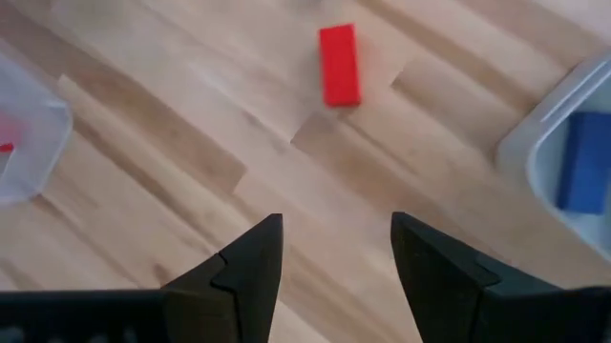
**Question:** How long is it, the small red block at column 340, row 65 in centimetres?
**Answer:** 6.4 centimeters.

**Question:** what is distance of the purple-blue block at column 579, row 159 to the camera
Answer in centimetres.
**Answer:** 23.0 centimeters.

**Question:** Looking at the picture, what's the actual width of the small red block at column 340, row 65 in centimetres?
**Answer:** 3.0 centimeters.

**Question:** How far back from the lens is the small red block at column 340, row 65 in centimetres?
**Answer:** 24.6 centimeters.

